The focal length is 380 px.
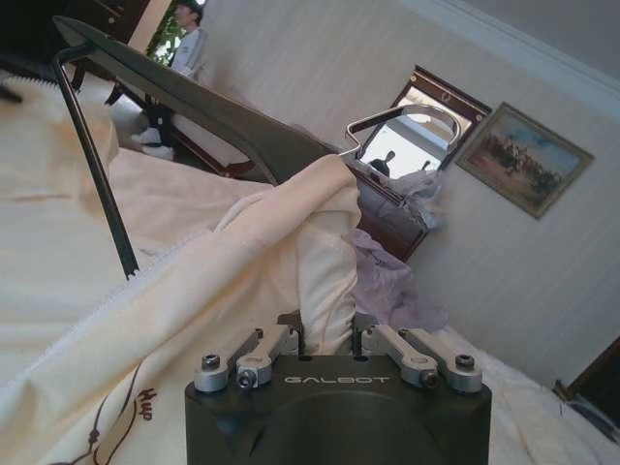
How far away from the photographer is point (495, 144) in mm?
3066

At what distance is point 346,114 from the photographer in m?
3.489

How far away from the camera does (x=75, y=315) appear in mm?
326

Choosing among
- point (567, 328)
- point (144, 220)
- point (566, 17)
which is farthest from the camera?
point (567, 328)

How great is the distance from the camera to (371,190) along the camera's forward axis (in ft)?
9.675

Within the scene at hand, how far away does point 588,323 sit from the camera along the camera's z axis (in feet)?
9.377

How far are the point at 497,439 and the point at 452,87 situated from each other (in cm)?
305.5

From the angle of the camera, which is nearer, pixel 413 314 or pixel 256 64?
pixel 413 314

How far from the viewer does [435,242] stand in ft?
10.641

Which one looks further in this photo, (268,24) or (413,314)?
(268,24)

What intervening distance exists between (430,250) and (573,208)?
3.600 ft

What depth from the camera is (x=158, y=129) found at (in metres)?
3.262

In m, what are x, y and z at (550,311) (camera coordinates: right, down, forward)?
(1.908, 0.599, 2.947)

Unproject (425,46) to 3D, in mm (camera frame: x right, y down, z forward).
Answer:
(1024, -1626, 3246)

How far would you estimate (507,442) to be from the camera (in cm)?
72.5

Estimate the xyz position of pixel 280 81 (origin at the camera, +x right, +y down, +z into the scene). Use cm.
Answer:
(-25.6, -150.3, 371.8)

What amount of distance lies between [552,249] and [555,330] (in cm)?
63.5

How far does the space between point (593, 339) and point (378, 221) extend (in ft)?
6.064

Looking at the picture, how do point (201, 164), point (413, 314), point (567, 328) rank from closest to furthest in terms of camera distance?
point (413, 314), point (567, 328), point (201, 164)

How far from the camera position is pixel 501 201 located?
10.047 ft

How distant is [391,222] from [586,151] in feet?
5.144

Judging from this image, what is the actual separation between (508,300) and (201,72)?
3.692 metres

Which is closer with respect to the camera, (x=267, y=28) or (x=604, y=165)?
(x=604, y=165)
